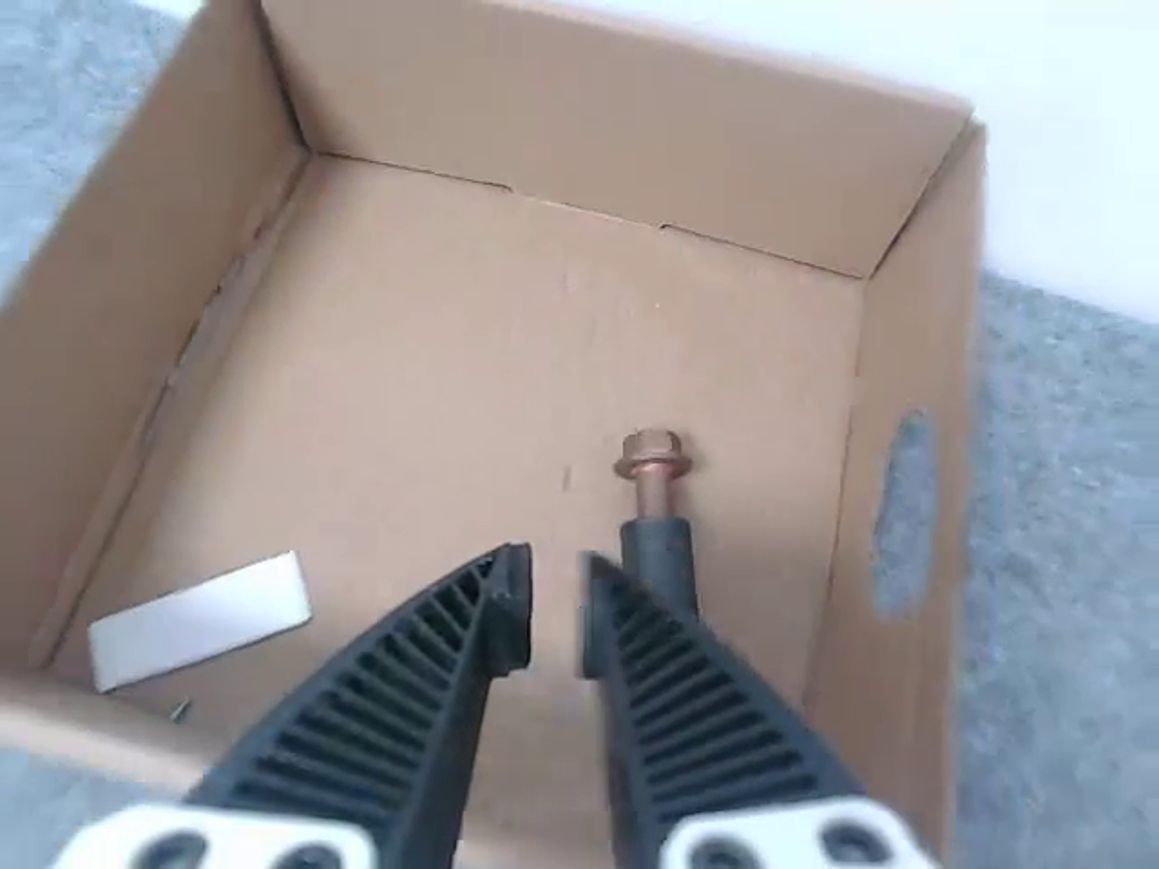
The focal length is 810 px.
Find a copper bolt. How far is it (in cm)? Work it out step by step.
Position in the image: (654, 460)
Endpoints: (636, 431), (673, 506)
Size in the image = sqrt((673 - 636)**2 + (506 - 431)**2) = 84 px
Physical size ~ 2.2 cm
Distance from the camera = focal length * physical size / size in the image = 810 * 2.2 / 84 = 21.2 cm
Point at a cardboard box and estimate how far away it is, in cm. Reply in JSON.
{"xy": [401, 252], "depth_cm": 24.6}
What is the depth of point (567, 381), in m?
0.234
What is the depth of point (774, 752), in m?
0.087
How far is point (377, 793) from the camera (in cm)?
8.3
